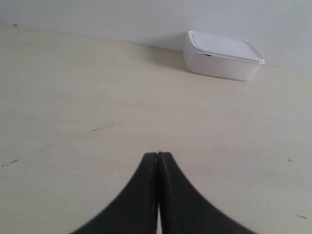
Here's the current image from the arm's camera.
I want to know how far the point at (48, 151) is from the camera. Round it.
0.32m.
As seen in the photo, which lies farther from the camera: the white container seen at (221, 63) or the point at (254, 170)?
The white container seen at (221, 63).
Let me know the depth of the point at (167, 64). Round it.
0.60m.
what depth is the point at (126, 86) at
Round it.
0.49m.
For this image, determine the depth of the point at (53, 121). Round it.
0.37m.
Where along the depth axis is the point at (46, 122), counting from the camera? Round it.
0.36m.
